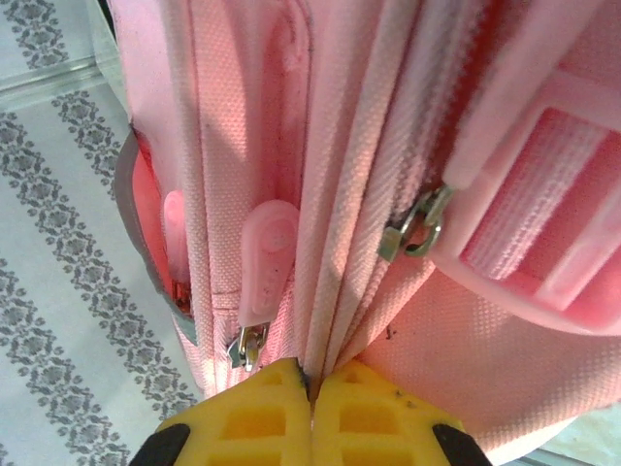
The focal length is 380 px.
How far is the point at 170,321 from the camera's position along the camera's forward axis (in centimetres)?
73.4

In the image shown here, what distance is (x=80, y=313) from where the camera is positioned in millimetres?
678

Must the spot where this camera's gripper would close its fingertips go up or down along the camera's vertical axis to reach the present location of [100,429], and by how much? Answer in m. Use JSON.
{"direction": "down", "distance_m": 0.306}

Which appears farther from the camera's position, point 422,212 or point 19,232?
point 19,232

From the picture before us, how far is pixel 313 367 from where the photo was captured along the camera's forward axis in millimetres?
80

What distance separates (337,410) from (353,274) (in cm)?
2.5

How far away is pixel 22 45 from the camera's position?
638 millimetres

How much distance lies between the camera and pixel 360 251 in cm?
6.8

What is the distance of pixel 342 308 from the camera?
73 millimetres

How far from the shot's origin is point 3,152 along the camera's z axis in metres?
0.681

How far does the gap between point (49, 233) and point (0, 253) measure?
78 mm

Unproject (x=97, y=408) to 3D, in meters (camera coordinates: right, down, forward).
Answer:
(-0.376, 0.307, 0.657)

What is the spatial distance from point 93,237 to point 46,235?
0.251 feet

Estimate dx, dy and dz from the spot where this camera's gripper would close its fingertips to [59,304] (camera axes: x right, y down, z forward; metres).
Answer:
(-0.451, 0.092, 0.574)

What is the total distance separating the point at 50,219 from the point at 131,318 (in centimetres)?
23.3

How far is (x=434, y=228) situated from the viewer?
65 millimetres

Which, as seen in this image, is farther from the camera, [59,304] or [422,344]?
[59,304]

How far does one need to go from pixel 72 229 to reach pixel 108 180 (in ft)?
0.380

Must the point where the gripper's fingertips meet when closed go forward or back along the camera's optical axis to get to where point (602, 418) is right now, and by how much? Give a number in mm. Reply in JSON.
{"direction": "forward", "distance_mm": 127}

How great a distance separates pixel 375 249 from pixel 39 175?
32.42 inches

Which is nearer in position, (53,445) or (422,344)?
(422,344)

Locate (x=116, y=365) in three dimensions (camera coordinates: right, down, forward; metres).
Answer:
(-0.355, 0.241, 0.683)

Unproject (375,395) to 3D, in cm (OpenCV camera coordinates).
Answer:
(1.2, 3.1, 7.2)

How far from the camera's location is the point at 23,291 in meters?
0.651

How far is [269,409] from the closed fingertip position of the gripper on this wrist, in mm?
25
